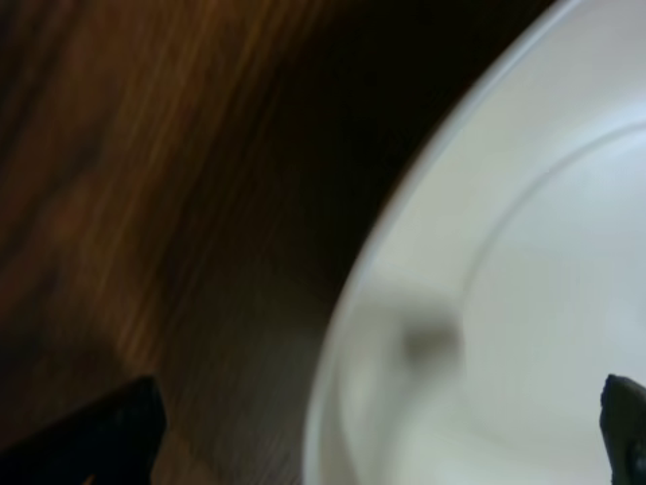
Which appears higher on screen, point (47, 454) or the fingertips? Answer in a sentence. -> In the photo, the fingertips appear higher than point (47, 454).
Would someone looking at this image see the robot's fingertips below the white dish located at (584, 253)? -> Yes.
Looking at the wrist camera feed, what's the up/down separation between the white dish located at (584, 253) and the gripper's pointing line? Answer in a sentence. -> On the wrist cam picture, the white dish is away from where the fingers aim, vertically, by 1.5 cm up.
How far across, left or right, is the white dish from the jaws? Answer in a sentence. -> The off-center distance of the white dish from the gripper centerline is 6.1 cm to the right.
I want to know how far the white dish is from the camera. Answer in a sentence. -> The image puts the white dish at a depth of 12.6 cm.
